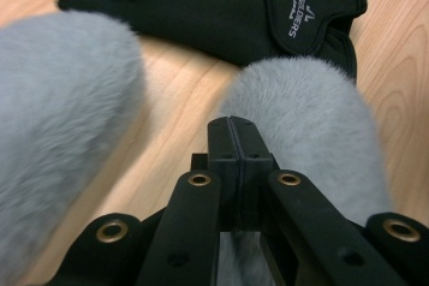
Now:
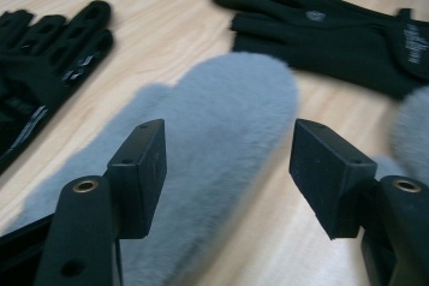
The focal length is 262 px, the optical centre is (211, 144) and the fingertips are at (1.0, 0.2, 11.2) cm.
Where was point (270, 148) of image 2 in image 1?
[92, 150]
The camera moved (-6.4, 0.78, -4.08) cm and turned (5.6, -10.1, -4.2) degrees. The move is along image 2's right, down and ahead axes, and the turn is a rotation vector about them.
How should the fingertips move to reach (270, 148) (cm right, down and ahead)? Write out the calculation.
Match in image 1: (92, 150)
Lens distortion: small
Corrected for the turn = (92, 150) rotated by (-5.6, 10.1, 4.2) degrees = (143, 168)
Parallax in x = 143 − 270 = -127 px
Pixels from centre = 143 − 211 = -68 px
Depth = (focal length × move right − pixels from centre × move ahead) ÷ parallax = (262 × (-6.4) − (-68) × (-4.08)) ÷ (-127) = (-1676.8 − 277.44) ÷ (-127) = -1954.24 ÷ (-127) = 15.4 cm
Right of the camera = (x − centre x) × depth ÷ focal length = (270 − 211) × 15.4 ÷ 262 = 3.5 cm
Down from the camera = (y − centre y) × depth ÷ focal length = (148 − 144) × 15.4 ÷ 262 = 0.2 cm
From the fingertips = (right, down, depth) − fingertips = (3.5, 0.2, 15.4) − (1.0, 0.2, 11.2) = (2.5, 0.0, 4.2) cm
Would the fingertips close on that exact spot? no
